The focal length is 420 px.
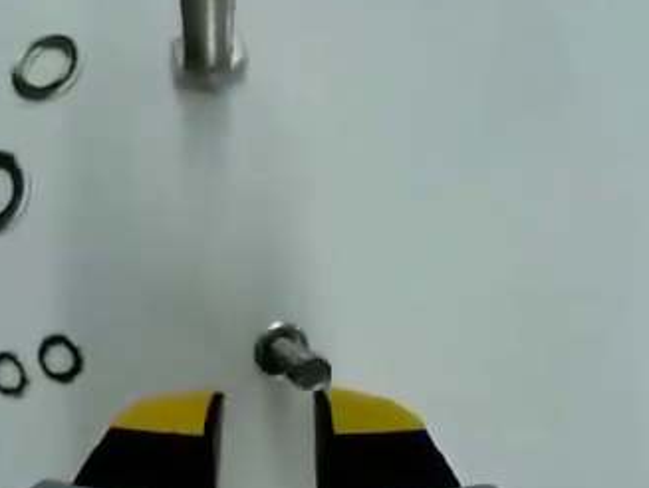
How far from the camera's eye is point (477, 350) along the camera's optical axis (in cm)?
16.9

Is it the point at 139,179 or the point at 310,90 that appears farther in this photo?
the point at 310,90

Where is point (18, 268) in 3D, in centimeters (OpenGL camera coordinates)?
(-11.5, -1.2, -13.0)

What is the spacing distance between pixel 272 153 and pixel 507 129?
0.118 meters

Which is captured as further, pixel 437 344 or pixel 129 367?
pixel 437 344

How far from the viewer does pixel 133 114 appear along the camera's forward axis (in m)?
0.149

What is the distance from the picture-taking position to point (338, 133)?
0.168 metres

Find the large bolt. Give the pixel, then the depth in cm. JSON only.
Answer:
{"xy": [207, 8], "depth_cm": 11.5}

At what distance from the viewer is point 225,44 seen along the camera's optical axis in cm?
13.8

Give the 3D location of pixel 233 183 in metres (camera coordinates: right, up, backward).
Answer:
(-0.034, 0.023, -0.155)

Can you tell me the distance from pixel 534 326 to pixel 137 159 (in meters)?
0.187

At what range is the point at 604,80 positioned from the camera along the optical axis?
8.82 inches

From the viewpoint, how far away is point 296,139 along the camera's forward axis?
0.164 metres

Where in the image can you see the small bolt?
(290, 360)

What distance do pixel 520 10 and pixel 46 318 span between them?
297 mm

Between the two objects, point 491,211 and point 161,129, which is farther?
point 491,211

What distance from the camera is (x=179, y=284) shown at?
14.5cm

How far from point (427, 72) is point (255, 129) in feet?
0.292

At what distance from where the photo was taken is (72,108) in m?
0.143
